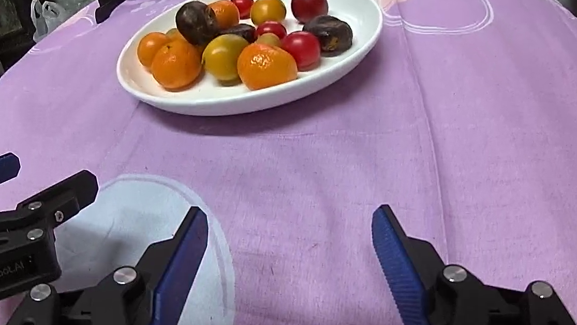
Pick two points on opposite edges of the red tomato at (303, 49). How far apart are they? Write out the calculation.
Physical span ≈ 3.1 cm
Endpoints: (291, 33), (315, 63)
Span in the image = √((315 - 291)² + (63 - 33)²) = 38 px
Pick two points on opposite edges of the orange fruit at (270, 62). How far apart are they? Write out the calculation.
Physical span ≈ 4.0 cm
Endpoints: (237, 70), (292, 57)
Span in the image = √((292 - 237)² + (70 - 57)²) = 57 px
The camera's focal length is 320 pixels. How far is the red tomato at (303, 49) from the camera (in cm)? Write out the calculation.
Distance from the camera = focal length × physical span / span in the image = 320 × 3.1 / 38 = 26.1 cm
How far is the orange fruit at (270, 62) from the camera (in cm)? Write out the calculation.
Distance from the camera = focal length × physical span / span in the image = 320 × 4.0 / 57 = 22.5 cm
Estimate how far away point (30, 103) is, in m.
0.305
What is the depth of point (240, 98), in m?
0.193
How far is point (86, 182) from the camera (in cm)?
14.0
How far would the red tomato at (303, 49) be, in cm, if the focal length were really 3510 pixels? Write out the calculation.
Distance from the camera = focal length × physical span / span in the image = 3510 × 3.1 / 38 = 286.3 cm
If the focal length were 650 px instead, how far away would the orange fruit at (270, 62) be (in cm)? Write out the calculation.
Distance from the camera = focal length × physical span / span in the image = 650 × 4.0 / 57 = 45.6 cm
